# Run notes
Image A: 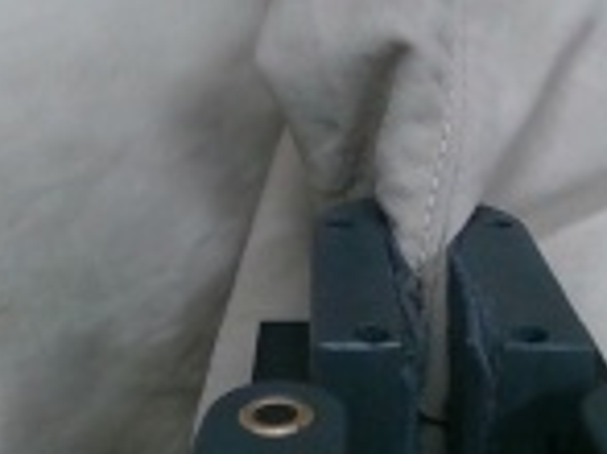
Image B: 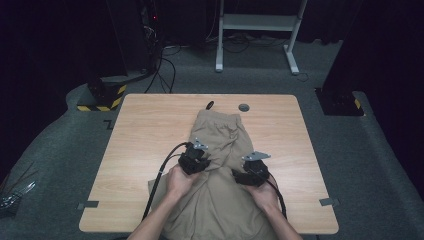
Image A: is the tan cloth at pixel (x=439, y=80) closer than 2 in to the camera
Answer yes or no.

No

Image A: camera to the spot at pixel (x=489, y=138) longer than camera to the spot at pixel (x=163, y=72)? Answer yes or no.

No

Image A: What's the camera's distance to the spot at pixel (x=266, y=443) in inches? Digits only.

2.7

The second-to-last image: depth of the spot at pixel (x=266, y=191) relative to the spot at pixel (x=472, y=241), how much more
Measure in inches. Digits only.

1.3

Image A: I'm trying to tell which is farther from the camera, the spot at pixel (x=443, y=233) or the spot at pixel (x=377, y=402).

spot at pixel (x=443, y=233)

